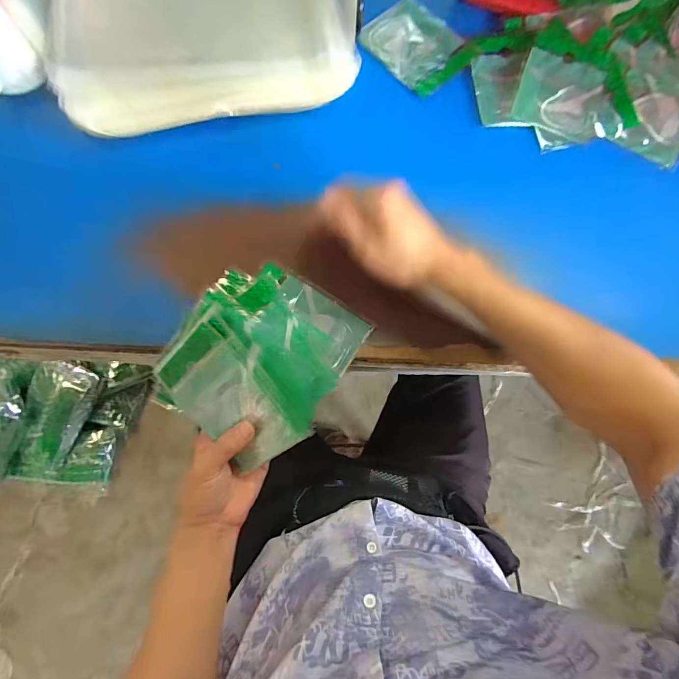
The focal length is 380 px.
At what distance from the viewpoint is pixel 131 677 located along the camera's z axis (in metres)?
0.327

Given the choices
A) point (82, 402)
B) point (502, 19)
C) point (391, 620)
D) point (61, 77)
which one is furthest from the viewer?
point (82, 402)

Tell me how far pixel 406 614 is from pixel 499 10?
72.0 cm

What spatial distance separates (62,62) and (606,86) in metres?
0.652

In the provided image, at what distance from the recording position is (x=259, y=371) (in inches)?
13.21

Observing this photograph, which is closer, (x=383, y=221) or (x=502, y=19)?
(x=383, y=221)

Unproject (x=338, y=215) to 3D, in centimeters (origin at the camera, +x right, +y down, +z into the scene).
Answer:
(-0.1, -10.9, 33.1)

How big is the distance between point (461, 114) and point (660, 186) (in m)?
0.282

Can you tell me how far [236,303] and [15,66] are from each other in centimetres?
35.9

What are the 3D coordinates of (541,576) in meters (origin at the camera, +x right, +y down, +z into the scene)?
(0.536, 0.627, 1.016)

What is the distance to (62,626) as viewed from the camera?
1010 millimetres

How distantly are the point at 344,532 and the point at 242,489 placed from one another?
0.434 feet

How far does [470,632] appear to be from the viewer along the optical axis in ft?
1.072

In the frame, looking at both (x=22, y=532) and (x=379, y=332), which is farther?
(x=22, y=532)

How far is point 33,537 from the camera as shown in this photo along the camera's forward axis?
100.7 cm

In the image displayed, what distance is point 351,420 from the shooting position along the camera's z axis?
1.115m

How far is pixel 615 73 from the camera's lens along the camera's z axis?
489 millimetres

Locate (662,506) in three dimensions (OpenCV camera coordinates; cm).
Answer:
(22.4, 11.6, 26.6)

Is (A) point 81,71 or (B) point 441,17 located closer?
(A) point 81,71

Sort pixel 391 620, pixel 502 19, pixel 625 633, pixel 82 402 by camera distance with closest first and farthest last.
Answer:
pixel 625 633 → pixel 391 620 → pixel 502 19 → pixel 82 402

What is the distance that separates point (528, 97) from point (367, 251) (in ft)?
1.138

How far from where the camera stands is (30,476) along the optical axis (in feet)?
3.270

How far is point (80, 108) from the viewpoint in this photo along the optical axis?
0.403 meters
